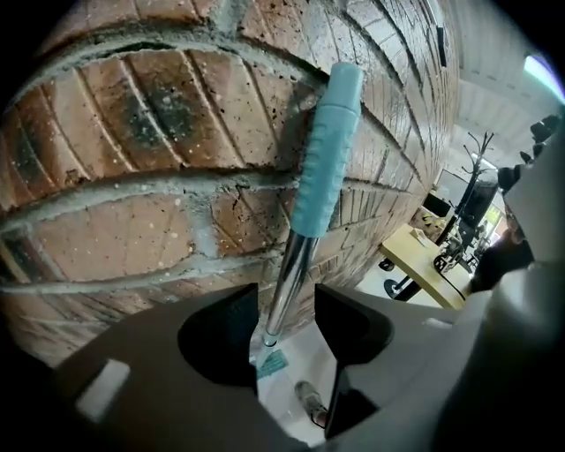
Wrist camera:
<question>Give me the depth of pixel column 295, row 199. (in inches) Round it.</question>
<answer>approximately 4 in</answer>
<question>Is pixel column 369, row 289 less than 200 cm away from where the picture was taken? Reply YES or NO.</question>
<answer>YES</answer>
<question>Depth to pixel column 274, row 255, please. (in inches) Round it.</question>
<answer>approximately 5 in</answer>
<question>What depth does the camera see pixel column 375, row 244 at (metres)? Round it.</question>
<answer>approximately 0.41 m</answer>
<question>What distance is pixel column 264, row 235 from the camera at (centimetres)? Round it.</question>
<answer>approximately 10 cm</answer>
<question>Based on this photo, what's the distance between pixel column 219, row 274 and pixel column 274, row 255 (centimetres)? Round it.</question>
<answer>approximately 5 cm</answer>
